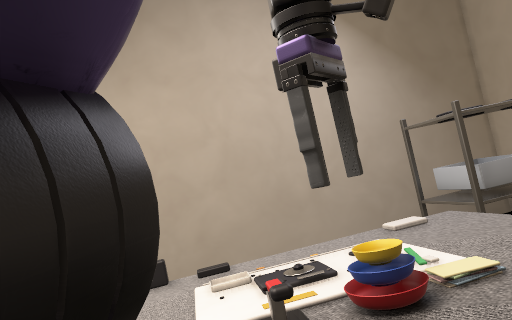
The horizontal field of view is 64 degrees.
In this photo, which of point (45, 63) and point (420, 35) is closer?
point (45, 63)

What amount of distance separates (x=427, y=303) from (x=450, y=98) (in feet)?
9.72

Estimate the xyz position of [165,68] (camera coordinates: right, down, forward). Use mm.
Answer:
(-677, -684, 3058)

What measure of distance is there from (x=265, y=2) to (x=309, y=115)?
10.102 ft

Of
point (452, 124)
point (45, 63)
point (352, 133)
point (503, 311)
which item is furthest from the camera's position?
point (452, 124)

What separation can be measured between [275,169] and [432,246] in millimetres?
1870

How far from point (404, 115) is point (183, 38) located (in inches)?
73.31

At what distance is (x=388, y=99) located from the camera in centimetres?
332.4

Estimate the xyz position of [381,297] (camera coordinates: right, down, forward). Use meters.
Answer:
(0.253, 0.277, 0.824)

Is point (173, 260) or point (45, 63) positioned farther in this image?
point (173, 260)

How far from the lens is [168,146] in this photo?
9.890ft

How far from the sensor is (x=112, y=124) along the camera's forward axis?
0.13m

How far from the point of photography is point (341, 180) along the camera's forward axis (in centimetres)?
320.4

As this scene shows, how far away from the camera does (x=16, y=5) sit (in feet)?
0.30

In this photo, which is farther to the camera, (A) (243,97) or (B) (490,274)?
(A) (243,97)

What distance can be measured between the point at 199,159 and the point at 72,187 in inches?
116.87

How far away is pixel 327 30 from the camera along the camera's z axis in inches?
16.28

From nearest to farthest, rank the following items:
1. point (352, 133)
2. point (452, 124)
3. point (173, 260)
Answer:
point (352, 133), point (173, 260), point (452, 124)

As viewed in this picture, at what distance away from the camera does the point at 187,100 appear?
306.4cm

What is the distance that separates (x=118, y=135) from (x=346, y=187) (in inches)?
125.19

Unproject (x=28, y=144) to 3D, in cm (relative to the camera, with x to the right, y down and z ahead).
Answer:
(-5.1, -0.3, 9.1)

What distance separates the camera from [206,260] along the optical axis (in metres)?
2.99

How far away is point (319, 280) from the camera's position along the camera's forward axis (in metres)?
1.14
